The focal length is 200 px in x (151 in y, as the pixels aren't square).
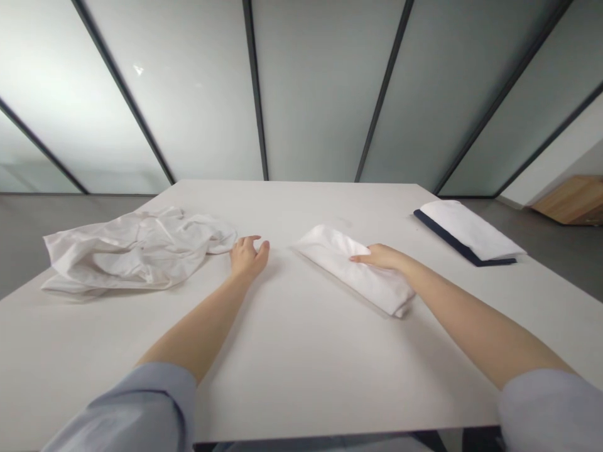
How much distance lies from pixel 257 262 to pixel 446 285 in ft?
1.135

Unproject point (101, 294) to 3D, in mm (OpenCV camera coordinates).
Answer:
(-402, 185, 397)

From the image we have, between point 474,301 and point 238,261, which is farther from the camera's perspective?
point 238,261

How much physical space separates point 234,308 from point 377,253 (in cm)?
32.2

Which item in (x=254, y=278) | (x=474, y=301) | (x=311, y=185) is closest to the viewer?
(x=474, y=301)

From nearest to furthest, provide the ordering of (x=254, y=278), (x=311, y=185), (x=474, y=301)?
1. (x=474, y=301)
2. (x=254, y=278)
3. (x=311, y=185)

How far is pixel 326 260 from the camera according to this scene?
18.13 inches

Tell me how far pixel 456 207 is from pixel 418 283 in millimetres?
452

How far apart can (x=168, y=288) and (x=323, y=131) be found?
6.355 ft

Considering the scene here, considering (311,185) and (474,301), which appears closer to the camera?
(474,301)

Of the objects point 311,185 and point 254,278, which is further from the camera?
point 311,185

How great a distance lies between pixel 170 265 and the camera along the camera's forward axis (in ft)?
1.425

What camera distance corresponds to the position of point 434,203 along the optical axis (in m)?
0.650

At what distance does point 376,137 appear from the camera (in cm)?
185.3

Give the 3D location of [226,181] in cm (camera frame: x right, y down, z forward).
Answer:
(-33.3, -26.0, 87.4)

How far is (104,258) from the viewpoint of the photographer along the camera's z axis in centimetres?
39.5

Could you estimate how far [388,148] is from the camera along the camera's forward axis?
1941mm

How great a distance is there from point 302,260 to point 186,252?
0.924ft

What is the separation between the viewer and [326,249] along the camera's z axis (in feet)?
1.577

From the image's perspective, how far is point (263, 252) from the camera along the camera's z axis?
428 millimetres

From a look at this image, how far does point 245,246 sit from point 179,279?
0.166 metres

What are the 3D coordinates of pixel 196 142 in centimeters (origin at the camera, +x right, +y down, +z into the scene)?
(-97.0, -102.1, 182.3)

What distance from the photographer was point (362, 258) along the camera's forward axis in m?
0.437
